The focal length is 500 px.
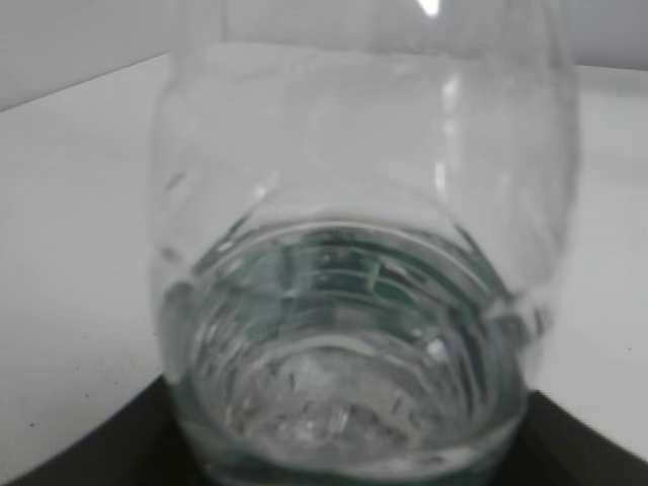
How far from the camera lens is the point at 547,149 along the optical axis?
36.8cm

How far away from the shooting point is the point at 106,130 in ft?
1.264

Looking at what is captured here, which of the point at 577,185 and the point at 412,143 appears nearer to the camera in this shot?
the point at 577,185

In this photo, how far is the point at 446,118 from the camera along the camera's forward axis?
1.390ft

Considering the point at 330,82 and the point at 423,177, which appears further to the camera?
the point at 330,82

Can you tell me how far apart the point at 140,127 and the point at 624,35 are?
1.714ft

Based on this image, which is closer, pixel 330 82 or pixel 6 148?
pixel 6 148

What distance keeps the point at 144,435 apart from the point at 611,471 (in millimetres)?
63

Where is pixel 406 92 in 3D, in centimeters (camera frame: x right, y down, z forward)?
(7.7, -12.4, 46.4)

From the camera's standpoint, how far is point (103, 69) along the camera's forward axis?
1.703ft

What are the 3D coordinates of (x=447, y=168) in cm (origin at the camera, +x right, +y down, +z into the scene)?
(8.8, -4.1, 35.5)

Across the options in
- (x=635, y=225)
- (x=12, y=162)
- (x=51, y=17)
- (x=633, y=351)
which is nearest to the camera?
(x=633, y=351)

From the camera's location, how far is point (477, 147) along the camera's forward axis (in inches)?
15.04

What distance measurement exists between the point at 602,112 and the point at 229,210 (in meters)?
0.334

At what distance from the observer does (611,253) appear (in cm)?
24.5

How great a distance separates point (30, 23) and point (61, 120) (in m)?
0.105

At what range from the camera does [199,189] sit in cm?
30.7

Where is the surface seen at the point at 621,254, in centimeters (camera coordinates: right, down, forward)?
(14.4, 1.4, 24.4)

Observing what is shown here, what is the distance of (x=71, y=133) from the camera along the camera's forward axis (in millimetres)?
376

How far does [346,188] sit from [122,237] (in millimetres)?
139

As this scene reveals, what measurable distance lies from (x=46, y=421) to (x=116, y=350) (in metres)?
0.033

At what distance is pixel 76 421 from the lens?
0.518ft

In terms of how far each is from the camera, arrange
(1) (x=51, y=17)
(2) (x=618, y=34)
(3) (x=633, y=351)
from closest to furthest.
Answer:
1. (3) (x=633, y=351)
2. (1) (x=51, y=17)
3. (2) (x=618, y=34)
